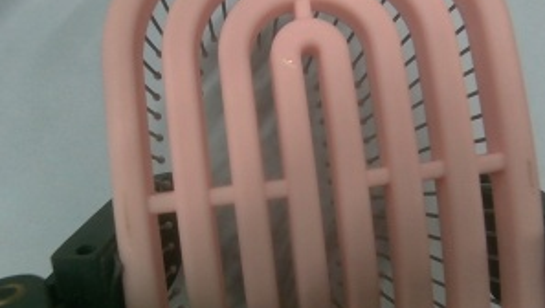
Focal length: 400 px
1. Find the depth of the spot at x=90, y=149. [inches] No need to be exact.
4in
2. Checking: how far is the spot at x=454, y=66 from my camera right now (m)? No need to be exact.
0.07m
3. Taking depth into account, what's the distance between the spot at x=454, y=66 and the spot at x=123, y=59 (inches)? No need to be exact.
2in
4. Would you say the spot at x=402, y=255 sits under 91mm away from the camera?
yes
